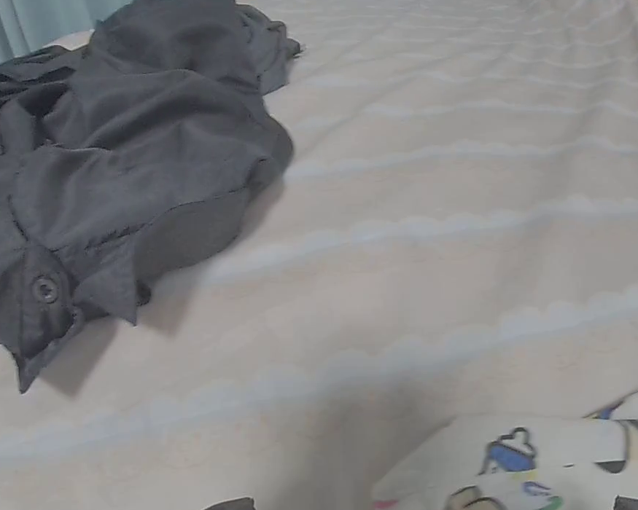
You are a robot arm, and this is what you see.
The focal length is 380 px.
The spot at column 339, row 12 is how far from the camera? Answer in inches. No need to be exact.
about 25 in
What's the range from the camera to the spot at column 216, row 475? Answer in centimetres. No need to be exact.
about 13 cm
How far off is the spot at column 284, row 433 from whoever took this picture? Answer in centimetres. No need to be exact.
about 14 cm
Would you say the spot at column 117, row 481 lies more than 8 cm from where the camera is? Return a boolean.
true
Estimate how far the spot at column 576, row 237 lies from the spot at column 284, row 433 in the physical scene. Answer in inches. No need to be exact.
about 8 in
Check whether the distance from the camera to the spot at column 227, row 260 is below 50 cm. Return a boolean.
true
